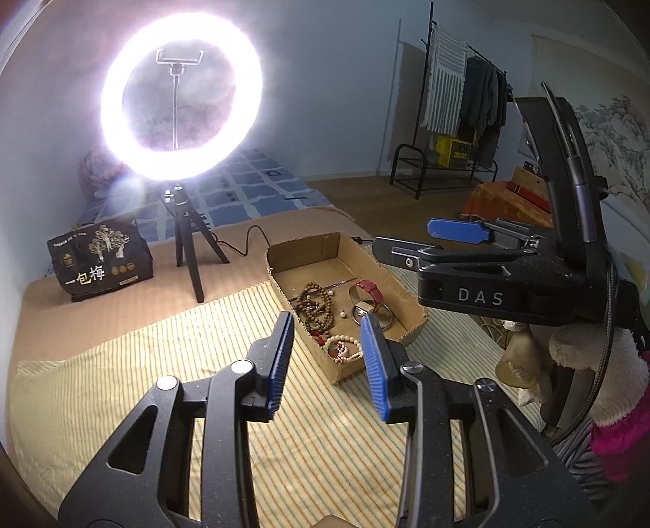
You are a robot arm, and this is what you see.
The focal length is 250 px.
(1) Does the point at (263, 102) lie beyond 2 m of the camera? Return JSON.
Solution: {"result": false}
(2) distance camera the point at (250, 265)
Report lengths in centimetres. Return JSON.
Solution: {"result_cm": 49.3}
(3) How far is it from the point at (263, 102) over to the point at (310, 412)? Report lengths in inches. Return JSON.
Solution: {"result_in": 65.7}
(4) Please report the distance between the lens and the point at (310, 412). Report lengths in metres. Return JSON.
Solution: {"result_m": 0.265}
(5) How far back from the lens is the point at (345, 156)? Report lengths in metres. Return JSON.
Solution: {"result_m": 1.908}
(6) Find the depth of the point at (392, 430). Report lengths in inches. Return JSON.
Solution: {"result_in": 9.8}
